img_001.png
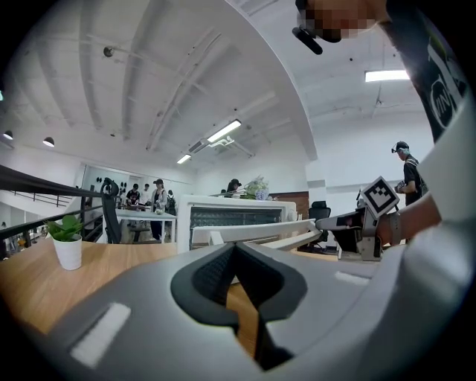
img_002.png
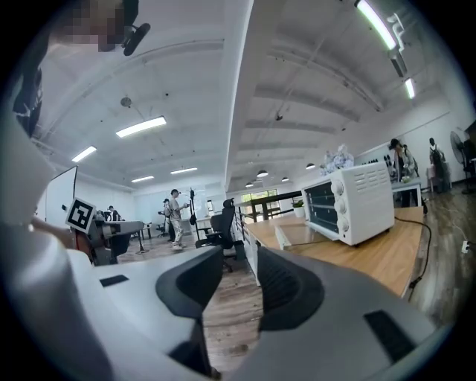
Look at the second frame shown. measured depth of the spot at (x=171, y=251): 2.8m.
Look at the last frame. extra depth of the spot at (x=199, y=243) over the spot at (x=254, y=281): 0.5m.
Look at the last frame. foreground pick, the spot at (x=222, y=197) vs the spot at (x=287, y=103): The spot at (x=287, y=103).
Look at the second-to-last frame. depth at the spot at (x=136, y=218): 1.4m.
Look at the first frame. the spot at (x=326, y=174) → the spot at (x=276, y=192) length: 1.4m.
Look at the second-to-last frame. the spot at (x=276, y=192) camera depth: 3.2m.
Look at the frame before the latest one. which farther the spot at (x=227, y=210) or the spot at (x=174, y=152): The spot at (x=174, y=152).
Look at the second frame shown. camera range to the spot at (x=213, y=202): 5.9m.
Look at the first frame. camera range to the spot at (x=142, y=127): 3.2m.
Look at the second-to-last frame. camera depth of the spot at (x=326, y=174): 2.4m.
